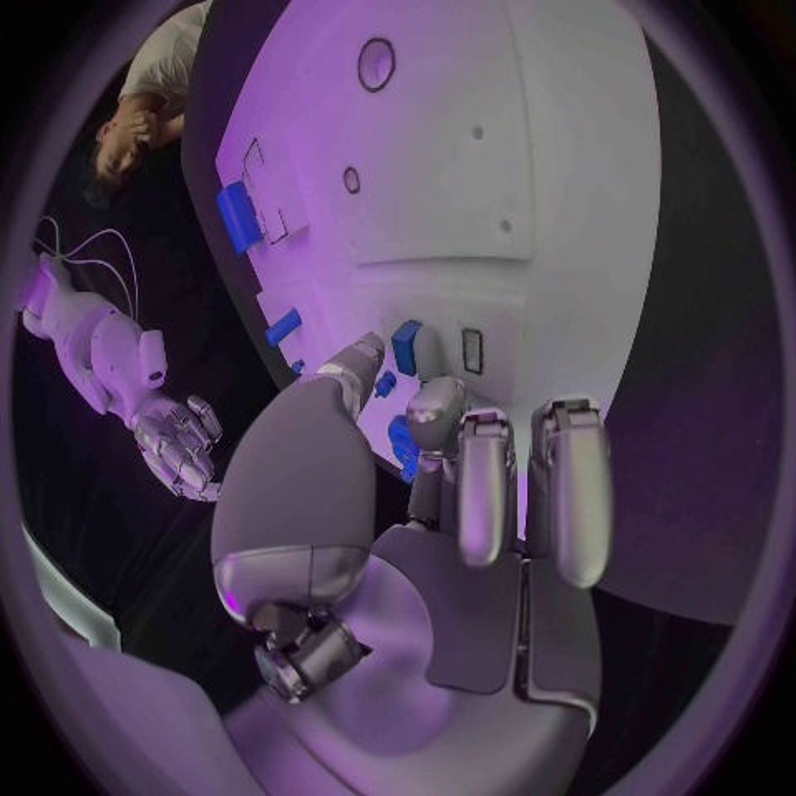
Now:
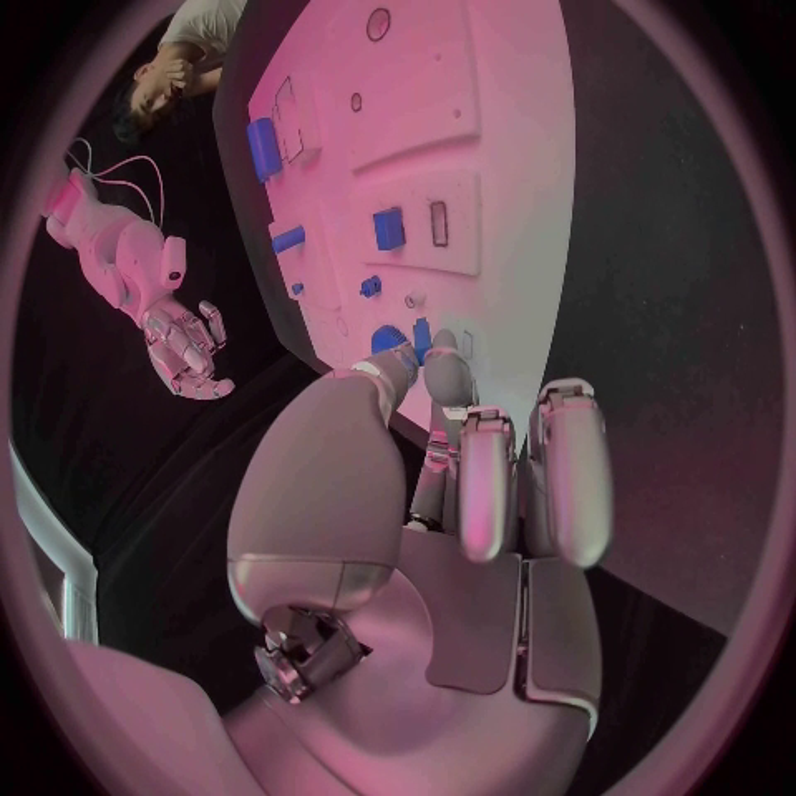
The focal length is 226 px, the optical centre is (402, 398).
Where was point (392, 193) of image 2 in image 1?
[411, 307]
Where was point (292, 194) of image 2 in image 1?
[280, 270]
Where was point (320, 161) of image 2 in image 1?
[311, 241]
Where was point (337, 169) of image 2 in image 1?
[333, 255]
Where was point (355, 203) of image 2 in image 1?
[362, 301]
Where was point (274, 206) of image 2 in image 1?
[260, 275]
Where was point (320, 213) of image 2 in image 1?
[317, 298]
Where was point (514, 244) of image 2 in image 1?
[557, 380]
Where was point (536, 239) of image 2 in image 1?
[581, 379]
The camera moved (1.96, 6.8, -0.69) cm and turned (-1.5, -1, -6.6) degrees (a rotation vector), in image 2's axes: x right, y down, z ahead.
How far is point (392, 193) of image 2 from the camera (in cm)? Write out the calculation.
Match in image 1: (411, 307)
Lens distortion: too large to triangulate
Depth ≈ 13.1 cm
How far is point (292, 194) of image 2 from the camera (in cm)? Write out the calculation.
Match in image 1: (280, 270)
Lens distortion: too large to triangulate
Depth ≈ 21.0 cm
